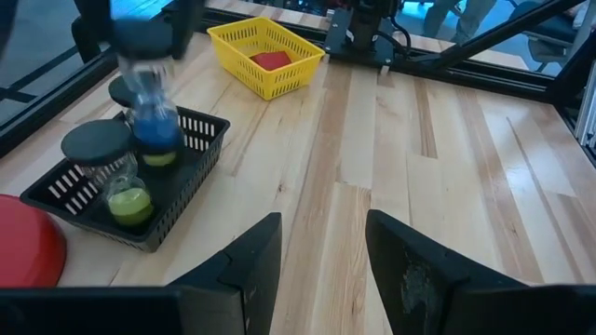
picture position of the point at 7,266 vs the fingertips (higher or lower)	Lower.
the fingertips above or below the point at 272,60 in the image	Below.
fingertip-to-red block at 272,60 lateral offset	Left 5.5cm.
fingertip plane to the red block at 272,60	40.8cm.
